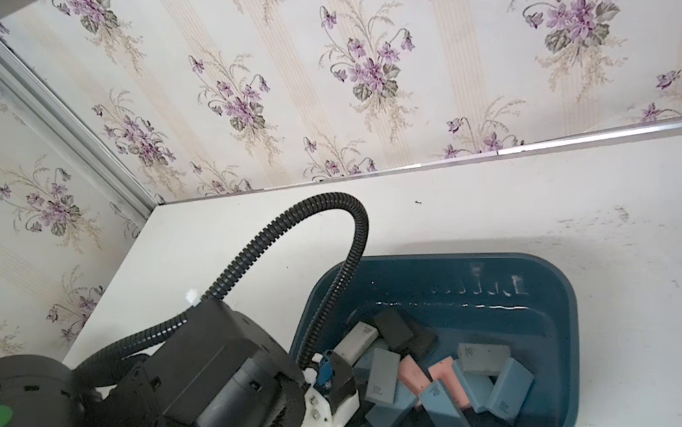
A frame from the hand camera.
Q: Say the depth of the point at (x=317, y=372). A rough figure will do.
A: approximately 33 cm
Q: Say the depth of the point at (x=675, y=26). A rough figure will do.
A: approximately 44 cm
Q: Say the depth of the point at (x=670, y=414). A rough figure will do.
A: approximately 31 cm
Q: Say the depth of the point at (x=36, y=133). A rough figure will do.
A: approximately 73 cm
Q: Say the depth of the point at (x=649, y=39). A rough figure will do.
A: approximately 45 cm
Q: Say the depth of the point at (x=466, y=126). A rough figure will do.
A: approximately 58 cm
